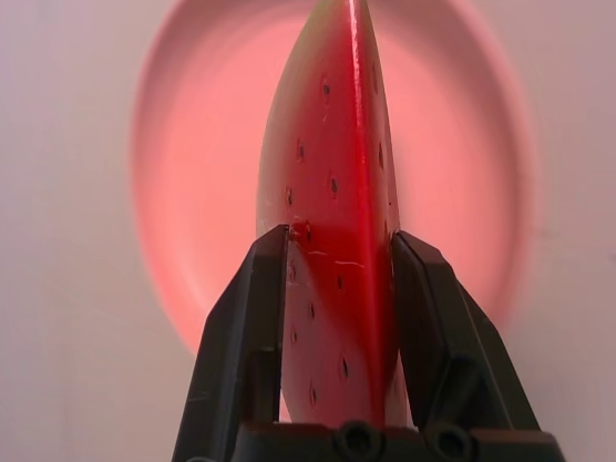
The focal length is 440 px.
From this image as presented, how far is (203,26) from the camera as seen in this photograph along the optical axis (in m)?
0.193

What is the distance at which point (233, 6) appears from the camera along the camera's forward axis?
0.186m

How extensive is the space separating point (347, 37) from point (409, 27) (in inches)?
2.86

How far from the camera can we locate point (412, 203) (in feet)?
0.539

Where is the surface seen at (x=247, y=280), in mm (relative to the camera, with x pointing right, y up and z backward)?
(-13, -10, -92)

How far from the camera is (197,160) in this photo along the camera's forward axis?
0.218 metres

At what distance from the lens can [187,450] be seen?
0.066 meters

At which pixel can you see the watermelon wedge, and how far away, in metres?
(331, 175), 0.099 metres

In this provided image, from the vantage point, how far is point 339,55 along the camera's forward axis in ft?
0.298

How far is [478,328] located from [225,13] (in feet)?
0.556

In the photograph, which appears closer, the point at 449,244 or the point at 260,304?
the point at 260,304

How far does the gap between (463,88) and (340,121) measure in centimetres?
7.2

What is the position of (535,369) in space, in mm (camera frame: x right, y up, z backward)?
(78, -47, -151)

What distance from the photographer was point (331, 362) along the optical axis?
0.348 ft

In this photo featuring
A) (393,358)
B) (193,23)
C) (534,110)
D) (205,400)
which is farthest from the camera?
(193,23)

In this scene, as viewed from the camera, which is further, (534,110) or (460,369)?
(534,110)

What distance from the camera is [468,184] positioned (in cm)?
15.0

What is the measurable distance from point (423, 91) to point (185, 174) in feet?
0.415
